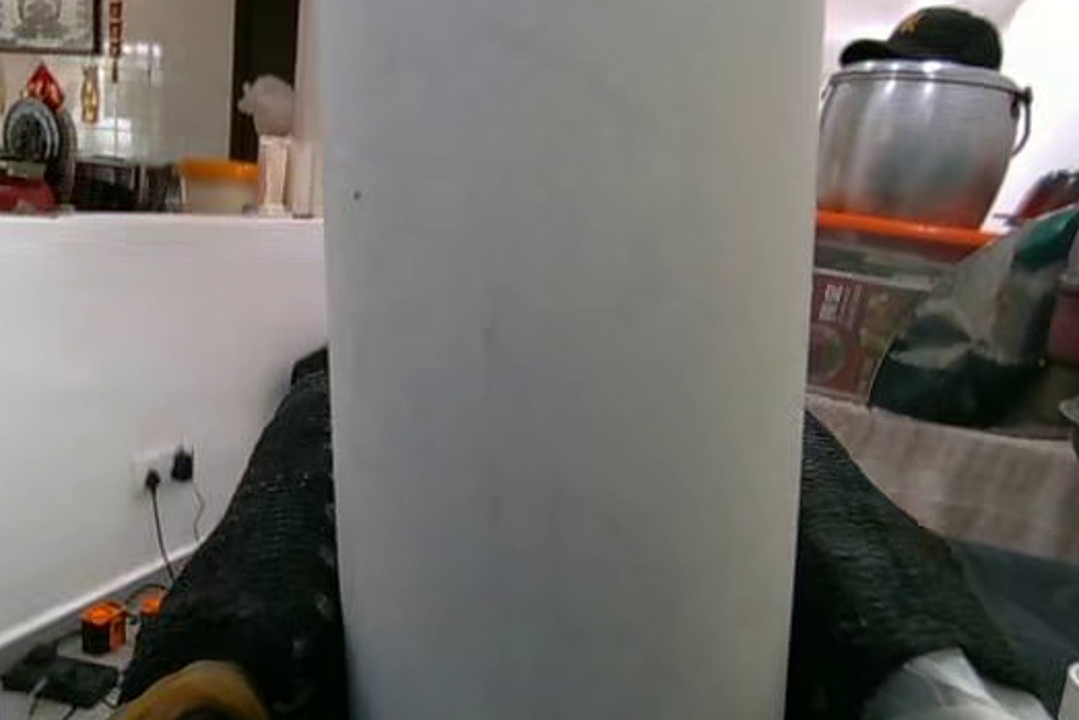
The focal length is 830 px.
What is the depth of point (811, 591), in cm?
6.2
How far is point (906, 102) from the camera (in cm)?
108.1
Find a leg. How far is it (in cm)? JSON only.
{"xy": [570, 364], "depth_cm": 5.3}
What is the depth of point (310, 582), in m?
0.06
